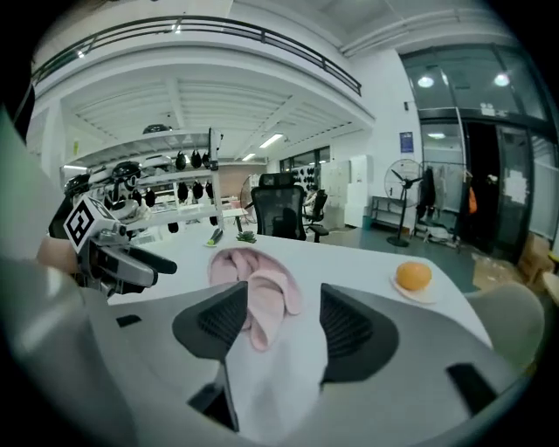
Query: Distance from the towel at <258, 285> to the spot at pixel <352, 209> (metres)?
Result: Roughly 3.131 metres.
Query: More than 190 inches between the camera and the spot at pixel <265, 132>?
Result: No.
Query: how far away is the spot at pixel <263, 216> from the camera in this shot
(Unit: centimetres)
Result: Roughly 125.3 centimetres.
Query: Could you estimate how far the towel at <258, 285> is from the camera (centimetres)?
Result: Roughly 21.6 centimetres.
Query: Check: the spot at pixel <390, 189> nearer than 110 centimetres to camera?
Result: No.
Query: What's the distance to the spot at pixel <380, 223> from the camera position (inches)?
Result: Roughly 103.2 inches.
